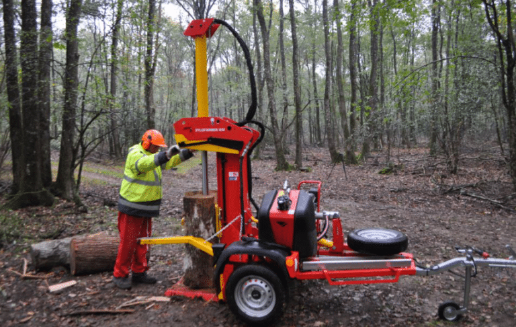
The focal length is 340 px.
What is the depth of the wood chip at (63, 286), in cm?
460.2
